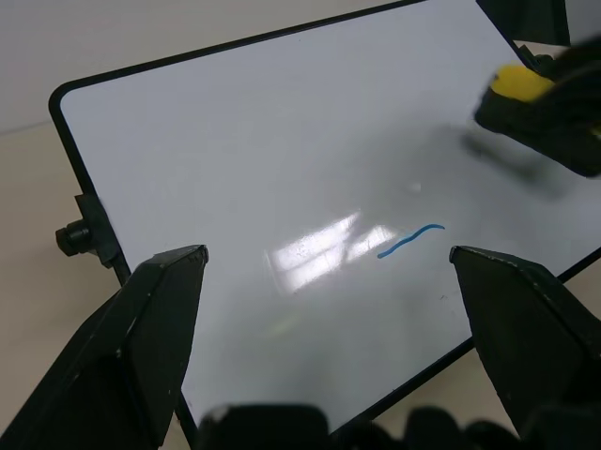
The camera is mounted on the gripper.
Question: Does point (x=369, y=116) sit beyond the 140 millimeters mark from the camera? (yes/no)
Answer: yes

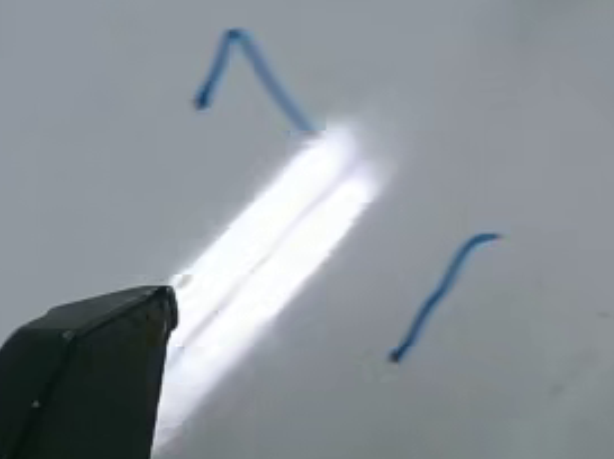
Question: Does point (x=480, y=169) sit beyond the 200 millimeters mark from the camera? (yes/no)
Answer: yes

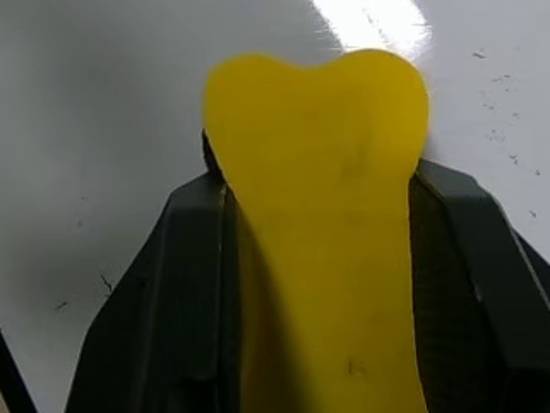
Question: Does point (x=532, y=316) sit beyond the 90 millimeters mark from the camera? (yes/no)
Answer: no

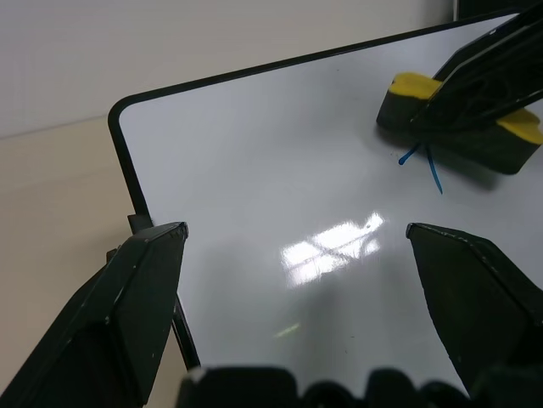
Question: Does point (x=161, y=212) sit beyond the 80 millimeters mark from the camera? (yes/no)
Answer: yes

